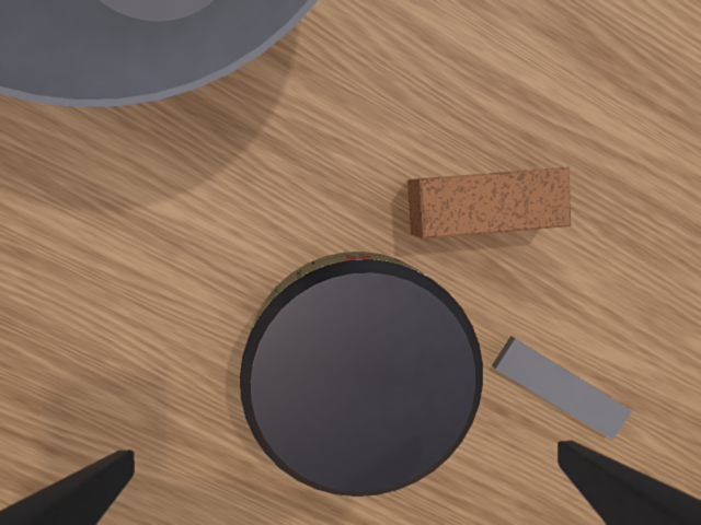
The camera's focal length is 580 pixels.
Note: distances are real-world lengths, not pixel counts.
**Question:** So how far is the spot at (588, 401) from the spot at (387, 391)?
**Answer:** 9.5 centimeters

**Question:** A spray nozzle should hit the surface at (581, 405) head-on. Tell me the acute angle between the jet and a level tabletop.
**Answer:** 90°

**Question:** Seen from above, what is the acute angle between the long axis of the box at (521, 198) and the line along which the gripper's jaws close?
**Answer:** 4°

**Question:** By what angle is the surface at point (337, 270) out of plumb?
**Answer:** 46°

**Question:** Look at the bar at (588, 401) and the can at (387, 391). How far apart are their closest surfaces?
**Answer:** 1.4 centimeters

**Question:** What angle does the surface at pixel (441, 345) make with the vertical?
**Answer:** 90°

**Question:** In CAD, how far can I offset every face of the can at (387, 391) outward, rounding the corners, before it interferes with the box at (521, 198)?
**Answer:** 1.1 centimeters

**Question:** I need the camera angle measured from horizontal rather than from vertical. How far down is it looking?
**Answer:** 82°

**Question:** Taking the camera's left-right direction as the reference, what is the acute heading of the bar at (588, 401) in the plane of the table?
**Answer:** 32°

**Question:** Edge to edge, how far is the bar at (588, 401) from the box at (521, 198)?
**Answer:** 4.5 centimeters

